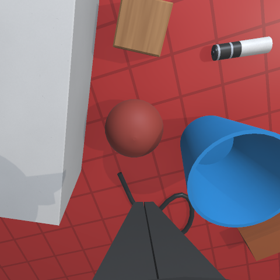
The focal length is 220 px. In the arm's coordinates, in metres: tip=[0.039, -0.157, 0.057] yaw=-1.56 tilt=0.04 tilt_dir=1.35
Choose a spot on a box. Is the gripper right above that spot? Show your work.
Box: at (15, 109)
Where the gripper would land: (136, 140)
Gap right in the picture ≈ -0.081 m
Gap up in the picture ≈ 0.037 m
Picture right, in the arm's axes = (cos(yaw), sin(yaw)) = (cos(-1.56), sin(-1.56)) = (0.011, -1.000)
Picture up, in the arm's axes = (-sin(yaw), cos(yaw)) = (1.000, 0.011)
Move = gap right × picture right + gap up × picture up = -0.081 × (0.011, -1.000) + 0.037 × (1.000, 0.011) = (0.036, 0.081) m
Goal = tip + move = (0.039, -0.157) + (0.036, 0.081) = (0.075, -0.076) m
Length of the move = √(0.036² + 0.081²) = 0.089 m
Lined up (within 0.02 m)? 0.089 ≥ 0.02, so no
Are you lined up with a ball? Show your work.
Ball: at (133, 127)
Where the gripper would land: (136, 140)
Gap right in the picture ≈ -0.003 m
Gap up in the picture ≈ 0.011 m
Picture right, in the arm's axes = (cos(yaw), sin(yaw)) = (cos(-1.56), sin(-1.56)) = (0.011, -1.000)
Picture up, in the arm's axes = (-sin(yaw), cos(yaw)) = (1.000, 0.011)
Move = gap right × picture right + gap up × picture up = -0.003 × (0.011, -1.000) + 0.011 × (1.000, 0.011) = (0.011, 0.003) m
Goal = tip + move = (0.039, -0.157) + (0.011, 0.003) = (0.050, -0.154) m
Length of the move = √(0.011² + 0.003²) = 0.011 m
Lined up (within 0.02 m)? 0.011 < 0.02, so yes
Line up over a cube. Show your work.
Cube: at (142, 25)
Where the gripper would land: (136, 140)
Gap right in the picture ≈ 0.005 m
Gap up in the picture ≈ 0.090 m
Picture right, in the arm's axes = (cos(yaw), sin(yaw)) = (cos(-1.56), sin(-1.56)) = (0.011, -1.000)
Picture up, in the arm's axes = (-sin(yaw), cos(yaw)) = (1.000, 0.011)
Move = gap right × picture right + gap up × picture up = 0.005 × (0.011, -1.000) + 0.090 × (1.000, 0.011) = (0.090, -0.004) m
Goal = tip + move = (0.039, -0.157) + (0.090, -0.004) = (0.129, -0.161) m
Length of the move = √(0.090² + (-0.004)²) = 0.090 m
Lined up before moving (within 0.02 m)? 0.090 ≥ 0.02, so no
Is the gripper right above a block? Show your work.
Block: at (278, 232)
Where the gripper would land: (136, 140)
Gap right in the picture ≈ 0.166 m
Gap up in the picture ≈ -0.128 m
Picture right, in the arm's axes = (cos(yaw), sin(yaw)) = (cos(-1.56), sin(-1.56)) = (0.011, -1.000)
Picture up, in the arm's axes = (-sin(yaw), cos(yaw)) = (1.000, 0.011)
Move = gap right × picture right + gap up × picture up = 0.166 × (0.011, -1.000) + (-0.128) × (1.000, 0.011) = (-0.126, -0.167) m
Goal = tip + move = (0.039, -0.157) + (-0.126, -0.167) = (-0.087, -0.324) m
Length of the move = √((-0.126)² + (-0.167)²) = 0.209 m
Lined up (within 0.02 m)? 0.209 ≥ 0.02, so no
